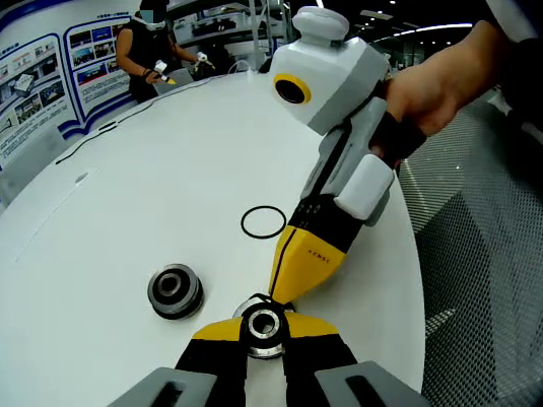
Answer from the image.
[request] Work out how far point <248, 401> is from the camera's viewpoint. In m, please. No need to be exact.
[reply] 0.09 m
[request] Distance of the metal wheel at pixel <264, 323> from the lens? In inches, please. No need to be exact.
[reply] 5 in
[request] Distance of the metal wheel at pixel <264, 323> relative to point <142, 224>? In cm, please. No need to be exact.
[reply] 18 cm
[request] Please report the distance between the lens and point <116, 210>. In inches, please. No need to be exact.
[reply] 9 in
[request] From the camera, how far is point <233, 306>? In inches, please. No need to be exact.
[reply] 6 in
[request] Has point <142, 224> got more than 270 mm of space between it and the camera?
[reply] nope
